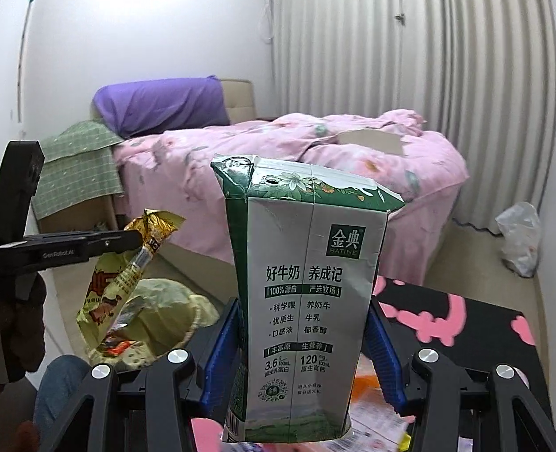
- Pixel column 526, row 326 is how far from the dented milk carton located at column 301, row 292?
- ~0.538 metres
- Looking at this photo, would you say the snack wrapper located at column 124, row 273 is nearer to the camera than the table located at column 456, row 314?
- Yes.
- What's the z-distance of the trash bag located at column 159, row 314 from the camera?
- It's 0.433 metres away.
